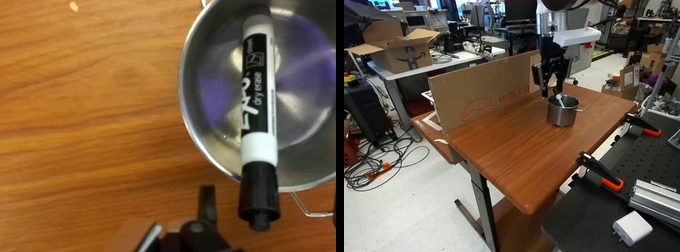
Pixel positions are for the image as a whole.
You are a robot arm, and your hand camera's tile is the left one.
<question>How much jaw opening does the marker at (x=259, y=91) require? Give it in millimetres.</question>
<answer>I'd estimate 16 millimetres.</answer>
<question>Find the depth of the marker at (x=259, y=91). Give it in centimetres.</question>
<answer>Roughly 16.8 centimetres from the viewpoint.</answer>
